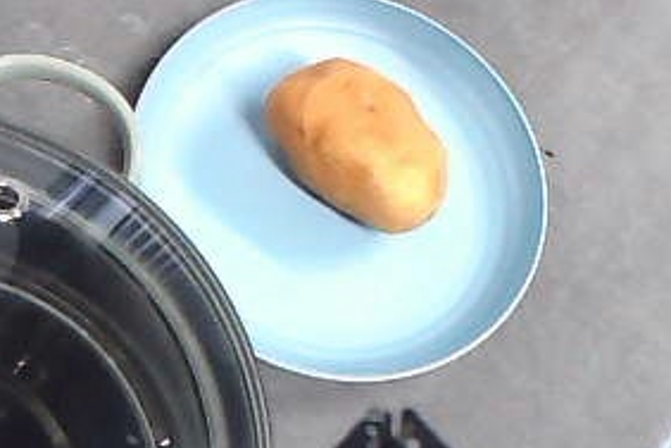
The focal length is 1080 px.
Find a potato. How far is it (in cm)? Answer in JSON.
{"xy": [350, 129], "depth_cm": 47.9}
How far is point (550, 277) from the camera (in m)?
0.544
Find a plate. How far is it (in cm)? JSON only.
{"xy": [339, 299], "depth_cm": 50.1}
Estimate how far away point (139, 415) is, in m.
0.363
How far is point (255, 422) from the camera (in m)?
0.344
